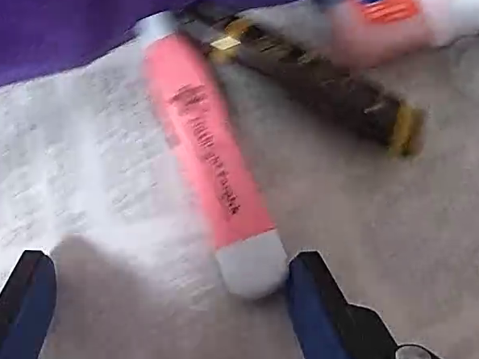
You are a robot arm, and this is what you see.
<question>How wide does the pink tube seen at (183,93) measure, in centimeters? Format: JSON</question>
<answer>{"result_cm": 1.5}</answer>
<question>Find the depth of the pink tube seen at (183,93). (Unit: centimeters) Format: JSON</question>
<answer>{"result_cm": 13.5}</answer>
